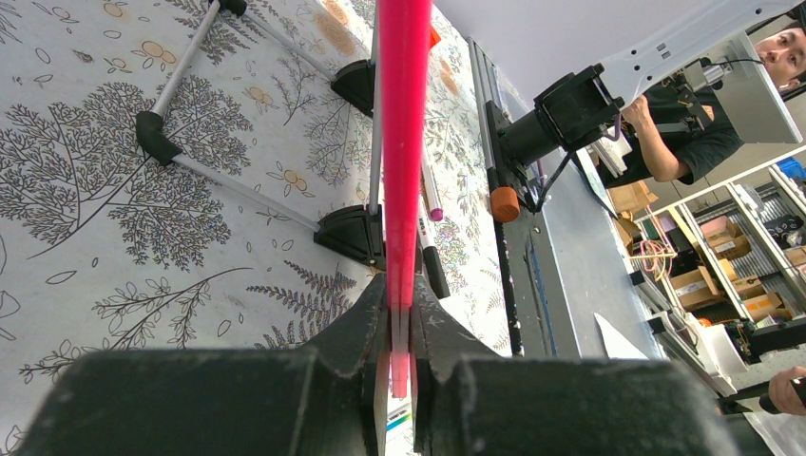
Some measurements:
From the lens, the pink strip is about five centimetres away.
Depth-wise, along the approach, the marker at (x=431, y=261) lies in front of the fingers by ten centimetres.
